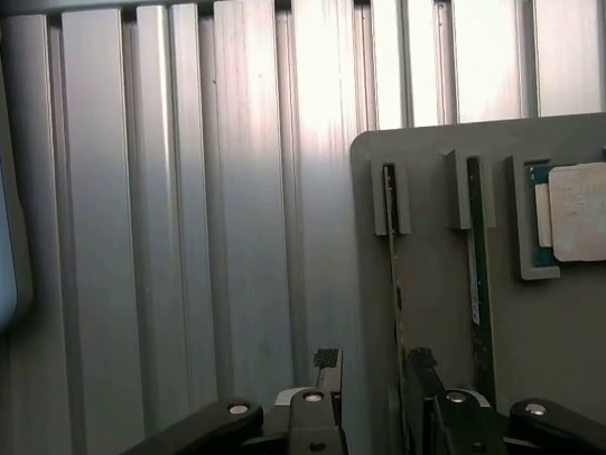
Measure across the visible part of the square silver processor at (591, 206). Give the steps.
Real span ≈ 4.3 cm
Edge pixels: (589, 164), (594, 260)
Span in pixels = √((594 − 589)² + (260 − 164)²) = 96 px
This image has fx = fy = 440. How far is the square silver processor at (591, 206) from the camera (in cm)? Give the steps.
Depth = focal length × real span ÷ span in pixels = 440 × 4.3 ÷ 96 = 19.7 cm
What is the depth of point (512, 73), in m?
0.217
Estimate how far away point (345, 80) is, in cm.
22.2
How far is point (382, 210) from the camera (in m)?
0.193
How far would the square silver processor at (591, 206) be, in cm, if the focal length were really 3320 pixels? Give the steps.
Depth = focal length × real span ÷ span in pixels = 3320 × 4.3 ÷ 96 = 148.7 cm
